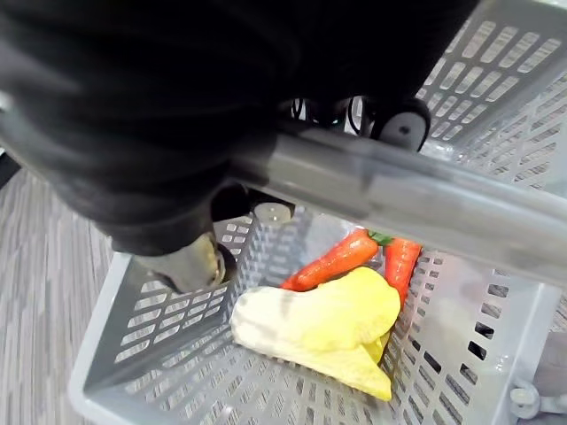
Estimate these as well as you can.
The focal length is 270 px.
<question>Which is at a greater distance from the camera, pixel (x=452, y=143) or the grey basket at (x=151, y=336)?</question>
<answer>pixel (x=452, y=143)</answer>
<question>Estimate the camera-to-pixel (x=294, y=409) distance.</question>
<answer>23.0 cm</answer>
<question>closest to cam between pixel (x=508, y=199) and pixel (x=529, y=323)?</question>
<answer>pixel (x=508, y=199)</answer>
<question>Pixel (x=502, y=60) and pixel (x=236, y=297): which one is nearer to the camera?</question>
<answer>pixel (x=502, y=60)</answer>
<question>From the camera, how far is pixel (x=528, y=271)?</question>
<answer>7.5 cm</answer>
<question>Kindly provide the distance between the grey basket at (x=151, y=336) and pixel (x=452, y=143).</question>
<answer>37.9 cm</answer>
